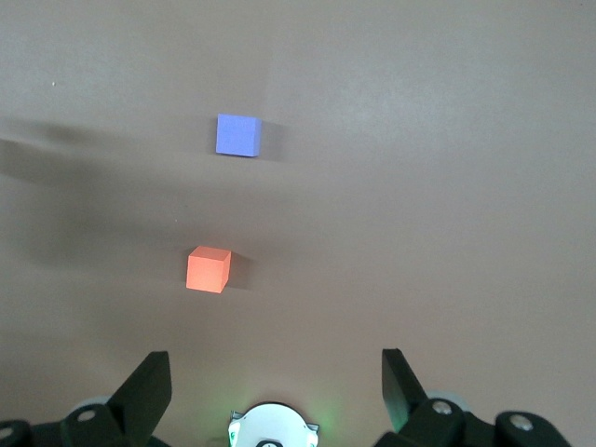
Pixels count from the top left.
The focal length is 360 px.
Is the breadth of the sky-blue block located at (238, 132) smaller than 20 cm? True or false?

True.

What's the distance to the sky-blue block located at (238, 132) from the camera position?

Around 55.8 cm.

